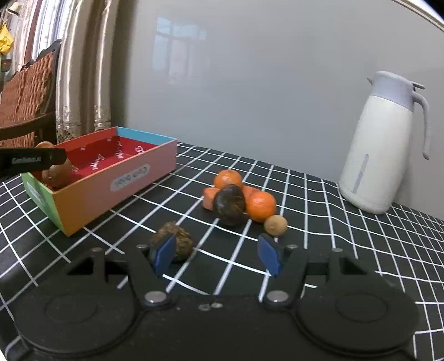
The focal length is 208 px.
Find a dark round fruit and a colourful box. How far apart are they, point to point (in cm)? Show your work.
Dark round fruit: pixel (229, 204), depth ~ 24.1 cm
Colourful box: pixel (117, 177), depth ~ 23.4 cm
Gap across the image ~ 14.1 cm
Depth gap = 24.1 - 23.4 = 0.7 cm
Straight-line distance = sqrt(gap across the image**2 + depth gap**2) = sqrt(14.1**2 + 0.7**2) = 14.1 cm
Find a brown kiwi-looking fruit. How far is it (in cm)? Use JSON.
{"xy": [57, 172], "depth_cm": 23.0}
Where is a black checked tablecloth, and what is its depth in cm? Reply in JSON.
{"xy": [333, 236], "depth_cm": 24.0}
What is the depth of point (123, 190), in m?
0.253
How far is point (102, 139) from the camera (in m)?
0.366
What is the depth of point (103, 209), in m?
0.228
